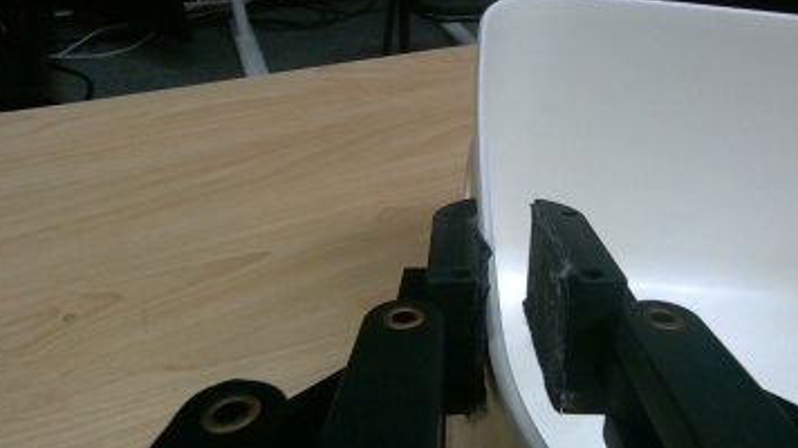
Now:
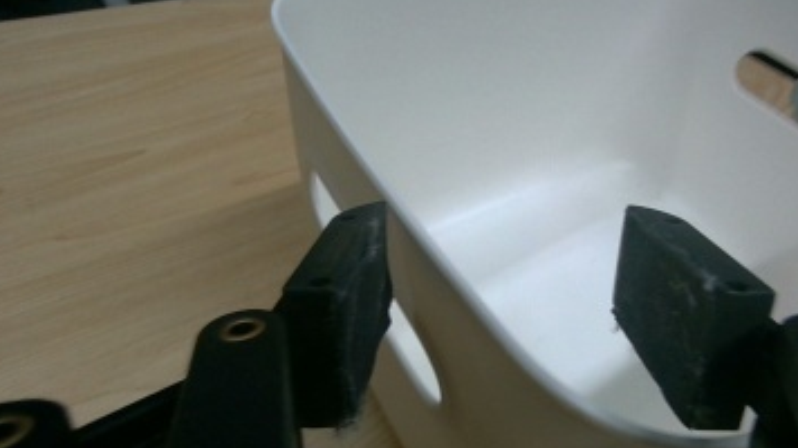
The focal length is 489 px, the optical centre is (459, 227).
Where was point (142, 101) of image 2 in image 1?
[269, 189]
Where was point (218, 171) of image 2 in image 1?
[345, 287]
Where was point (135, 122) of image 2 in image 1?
[261, 215]
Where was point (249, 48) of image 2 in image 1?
[383, 127]
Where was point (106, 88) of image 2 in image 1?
[235, 171]
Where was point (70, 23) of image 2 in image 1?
[209, 94]
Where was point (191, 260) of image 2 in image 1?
hidden
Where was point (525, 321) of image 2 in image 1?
out of view
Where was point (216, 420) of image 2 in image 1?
on the gripper
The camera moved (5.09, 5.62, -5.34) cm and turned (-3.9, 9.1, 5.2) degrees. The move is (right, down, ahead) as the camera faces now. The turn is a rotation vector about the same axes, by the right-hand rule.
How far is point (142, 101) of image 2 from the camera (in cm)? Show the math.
Same point in image 1: (269, 189)
Lens distortion: small
Without the rotation = (269, 189) rotated by (3.9, -9.1, -5.2) degrees = (167, 174)
Disparity in y = 174 - 101 = 73 px
Pixels from centre = 174 - 227 = -53 px
Depth = (focal length * move down - pixels from centre * move ahead) / disparity = (489 * 5.62 - (-53) * (-5.34)) / 73 = (2748.18 - 283.02) / 73 = 2465.16 / 73 = 33.8 cm
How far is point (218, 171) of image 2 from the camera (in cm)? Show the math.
Same point in image 1: (345, 287)
Lens distortion: small
Without the rotation = (345, 287) rotated by (3.9, -9.1, -5.2) degrees = (265, 270)
Disparity in y = 270 - 171 = 99 px
Pixels from centre = 270 - 227 = 43 px
Depth = (focal length * move down - pixels from centre * move ahead) / disparity = (489 * 5.62 - 43 * (-5.34)) / 99 = (2748.18 - (-229.62)) / 99 = 2977.8 / 99 = 30.1 cm
